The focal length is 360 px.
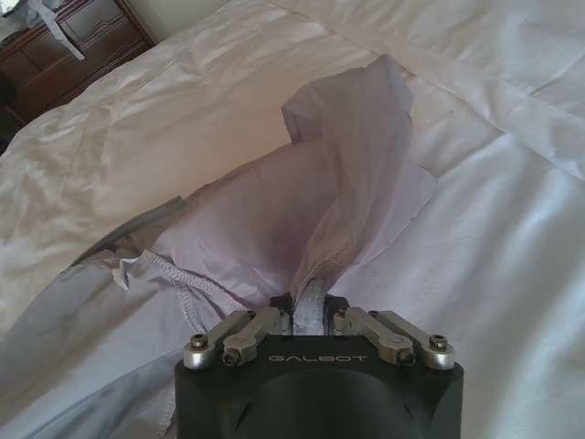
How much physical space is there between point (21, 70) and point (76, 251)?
271.7cm

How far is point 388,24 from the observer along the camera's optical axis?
1.600 feet

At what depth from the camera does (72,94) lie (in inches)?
104.31

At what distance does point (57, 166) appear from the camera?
34.77 inches

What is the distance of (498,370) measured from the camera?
215 millimetres

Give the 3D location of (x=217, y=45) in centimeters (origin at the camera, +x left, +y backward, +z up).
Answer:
(19.4, -97.5, 48.4)

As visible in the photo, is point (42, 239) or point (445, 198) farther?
point (42, 239)

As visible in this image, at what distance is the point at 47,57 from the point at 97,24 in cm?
41.9

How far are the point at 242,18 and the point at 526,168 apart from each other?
1.01m

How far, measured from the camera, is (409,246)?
288mm

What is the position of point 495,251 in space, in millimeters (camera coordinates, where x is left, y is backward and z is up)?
(-148, -254, -21)

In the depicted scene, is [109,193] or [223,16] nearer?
[109,193]

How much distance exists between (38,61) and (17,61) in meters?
0.12

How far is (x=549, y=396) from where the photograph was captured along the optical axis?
0.646 feet

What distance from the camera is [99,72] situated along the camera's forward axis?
2625mm

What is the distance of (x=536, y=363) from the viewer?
20.8 cm

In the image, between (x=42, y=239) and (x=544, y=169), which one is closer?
(x=544, y=169)
